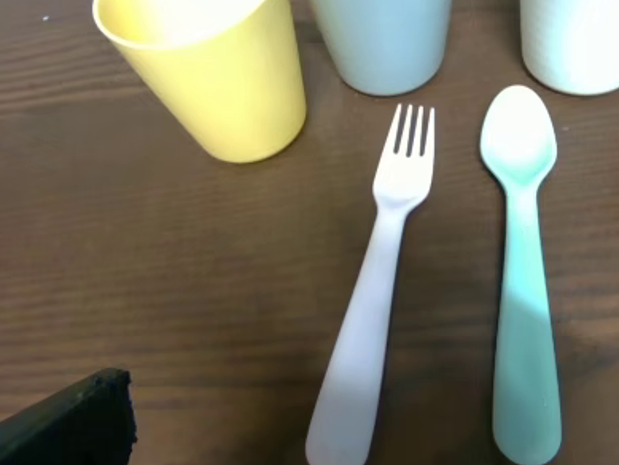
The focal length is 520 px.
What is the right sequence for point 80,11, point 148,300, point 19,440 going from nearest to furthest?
point 19,440
point 148,300
point 80,11

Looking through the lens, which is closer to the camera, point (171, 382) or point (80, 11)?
point (171, 382)

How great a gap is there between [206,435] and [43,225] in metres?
0.14

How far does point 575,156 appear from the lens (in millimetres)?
220

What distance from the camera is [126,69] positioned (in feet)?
1.06

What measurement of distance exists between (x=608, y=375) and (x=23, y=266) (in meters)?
0.26

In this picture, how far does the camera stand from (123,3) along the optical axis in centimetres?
22.1

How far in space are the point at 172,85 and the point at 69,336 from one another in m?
0.12

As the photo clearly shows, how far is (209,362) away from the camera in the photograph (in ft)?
0.70

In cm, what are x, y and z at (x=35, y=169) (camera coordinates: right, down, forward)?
(-14.5, -3.4, 29.3)

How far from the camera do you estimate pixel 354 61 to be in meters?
0.24

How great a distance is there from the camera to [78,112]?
0.31m

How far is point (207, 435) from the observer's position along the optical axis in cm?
19.8

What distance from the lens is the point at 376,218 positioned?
22.4cm

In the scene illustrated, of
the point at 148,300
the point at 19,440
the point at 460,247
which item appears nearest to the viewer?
the point at 19,440

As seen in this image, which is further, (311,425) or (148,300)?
(148,300)

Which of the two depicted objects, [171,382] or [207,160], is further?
[207,160]

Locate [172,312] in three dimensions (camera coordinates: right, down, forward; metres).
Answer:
(-0.057, 0.034, 0.228)

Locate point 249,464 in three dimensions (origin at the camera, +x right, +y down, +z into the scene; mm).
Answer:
(-21, 82, 189)

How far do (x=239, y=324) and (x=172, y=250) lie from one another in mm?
52

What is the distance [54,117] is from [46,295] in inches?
4.66

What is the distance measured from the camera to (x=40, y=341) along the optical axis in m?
0.24

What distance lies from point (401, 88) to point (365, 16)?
0.05 metres
